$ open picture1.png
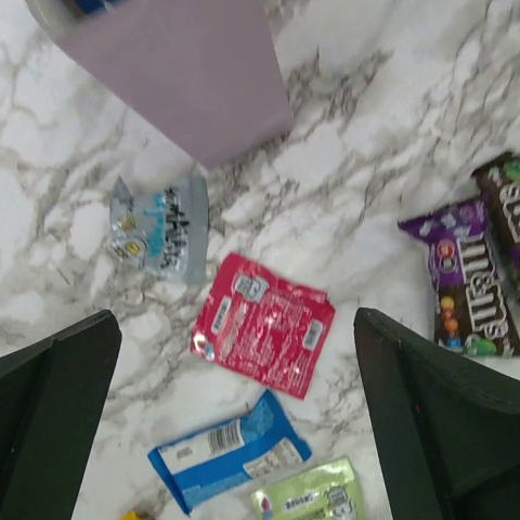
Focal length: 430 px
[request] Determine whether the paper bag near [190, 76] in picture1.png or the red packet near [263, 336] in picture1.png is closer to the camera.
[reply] The paper bag.
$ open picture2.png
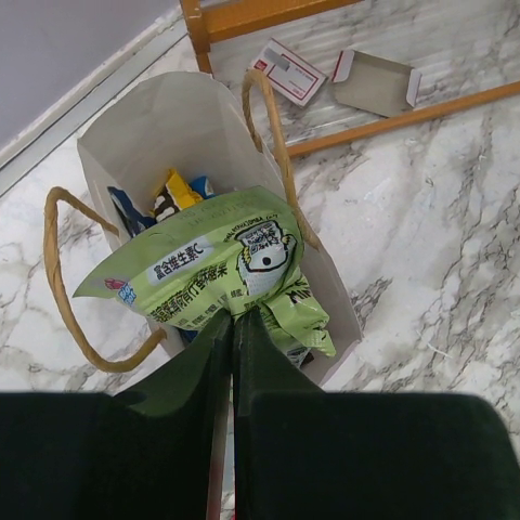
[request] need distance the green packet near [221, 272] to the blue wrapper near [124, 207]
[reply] Approx. 13 cm.
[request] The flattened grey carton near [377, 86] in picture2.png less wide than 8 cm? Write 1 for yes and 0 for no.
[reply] 1
